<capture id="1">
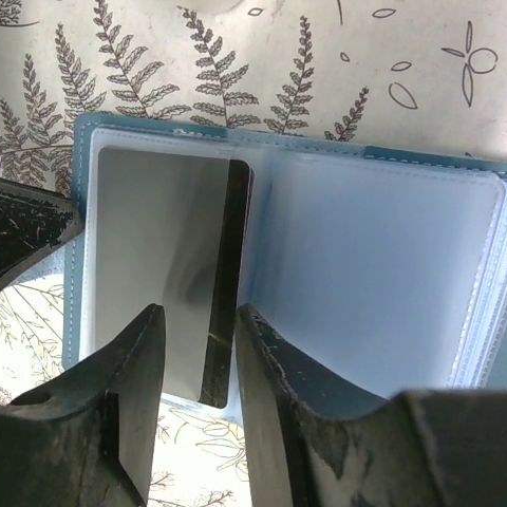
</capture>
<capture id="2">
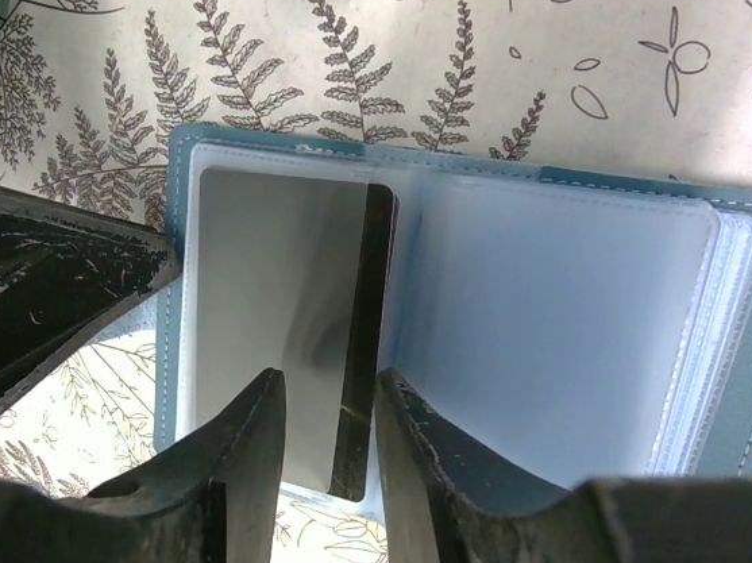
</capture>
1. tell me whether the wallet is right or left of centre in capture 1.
Right
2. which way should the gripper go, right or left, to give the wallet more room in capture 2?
Left
